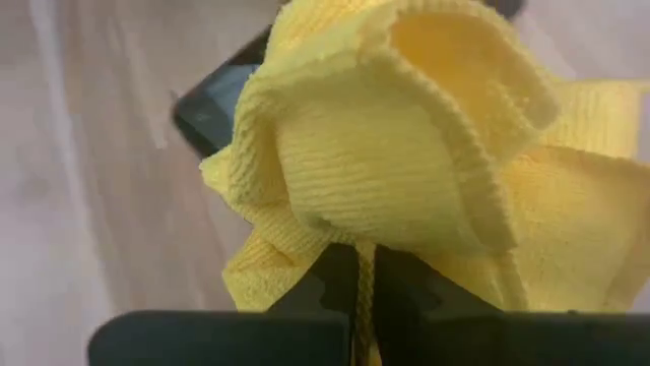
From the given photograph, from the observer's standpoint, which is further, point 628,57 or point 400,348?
point 628,57

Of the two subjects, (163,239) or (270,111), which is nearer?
(270,111)

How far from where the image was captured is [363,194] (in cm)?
8.2

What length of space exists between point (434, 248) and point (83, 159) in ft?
0.540

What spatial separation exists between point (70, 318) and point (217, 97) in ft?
0.374

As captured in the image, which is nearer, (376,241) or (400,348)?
(400,348)

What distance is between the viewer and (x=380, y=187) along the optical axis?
80mm

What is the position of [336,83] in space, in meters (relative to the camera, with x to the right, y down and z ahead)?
(0.002, -0.023, 0.074)

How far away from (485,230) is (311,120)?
0.051 metres

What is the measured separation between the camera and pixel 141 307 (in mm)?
136

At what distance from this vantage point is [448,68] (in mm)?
79

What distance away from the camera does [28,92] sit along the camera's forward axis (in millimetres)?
173

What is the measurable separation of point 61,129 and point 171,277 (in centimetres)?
9.8

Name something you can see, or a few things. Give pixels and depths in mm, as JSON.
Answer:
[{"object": "bright yellow microfiber cloth", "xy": [405, 174], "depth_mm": 78}]

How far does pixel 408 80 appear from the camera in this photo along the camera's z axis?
0.071 meters

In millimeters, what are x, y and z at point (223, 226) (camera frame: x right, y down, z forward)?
(-44, 17, 141)

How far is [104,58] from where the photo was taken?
17.2 cm

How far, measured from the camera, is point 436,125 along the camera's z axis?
7.5 cm
